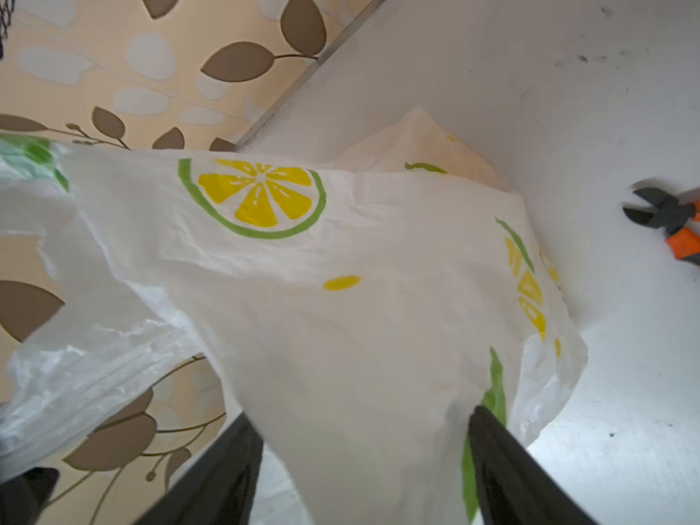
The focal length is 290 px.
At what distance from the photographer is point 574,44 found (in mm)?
263

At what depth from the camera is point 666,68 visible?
22.4 cm

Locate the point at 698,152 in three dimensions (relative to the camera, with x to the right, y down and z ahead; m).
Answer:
(0.276, -0.081, 0.215)

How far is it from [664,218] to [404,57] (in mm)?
327

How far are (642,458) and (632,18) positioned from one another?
359 mm

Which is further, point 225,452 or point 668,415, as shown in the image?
point 668,415

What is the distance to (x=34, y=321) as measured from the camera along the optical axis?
22.42 inches

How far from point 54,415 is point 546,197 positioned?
0.376 meters

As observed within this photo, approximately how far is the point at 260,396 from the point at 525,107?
0.347m

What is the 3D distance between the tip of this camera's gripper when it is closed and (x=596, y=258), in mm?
282

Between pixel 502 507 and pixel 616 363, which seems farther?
pixel 616 363

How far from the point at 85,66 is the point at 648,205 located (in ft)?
2.298

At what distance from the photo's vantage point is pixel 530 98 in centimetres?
28.8

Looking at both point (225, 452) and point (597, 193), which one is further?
point (597, 193)

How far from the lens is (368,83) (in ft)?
1.368

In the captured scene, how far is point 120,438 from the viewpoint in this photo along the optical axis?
61.0 centimetres

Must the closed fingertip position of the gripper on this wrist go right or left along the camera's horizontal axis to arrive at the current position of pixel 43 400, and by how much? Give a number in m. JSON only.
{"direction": "left", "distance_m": 0.131}

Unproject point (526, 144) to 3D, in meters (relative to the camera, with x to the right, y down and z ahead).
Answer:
(0.183, -0.115, 0.292)

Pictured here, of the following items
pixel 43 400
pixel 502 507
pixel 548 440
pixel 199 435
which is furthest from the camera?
pixel 199 435

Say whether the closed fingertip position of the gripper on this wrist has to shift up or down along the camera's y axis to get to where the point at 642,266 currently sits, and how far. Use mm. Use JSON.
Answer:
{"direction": "up", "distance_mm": 45}

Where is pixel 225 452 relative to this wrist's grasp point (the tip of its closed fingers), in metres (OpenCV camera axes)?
(-0.035, -0.004, -0.020)

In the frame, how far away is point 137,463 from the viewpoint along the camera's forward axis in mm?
617

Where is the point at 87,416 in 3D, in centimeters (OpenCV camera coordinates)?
(-11.7, 6.4, 14.1)

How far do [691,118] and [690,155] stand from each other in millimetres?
28

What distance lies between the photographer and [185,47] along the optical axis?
440mm

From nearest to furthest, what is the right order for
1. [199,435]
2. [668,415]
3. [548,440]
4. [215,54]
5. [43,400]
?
[43,400], [668,415], [548,440], [215,54], [199,435]

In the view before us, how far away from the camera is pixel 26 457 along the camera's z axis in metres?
0.134
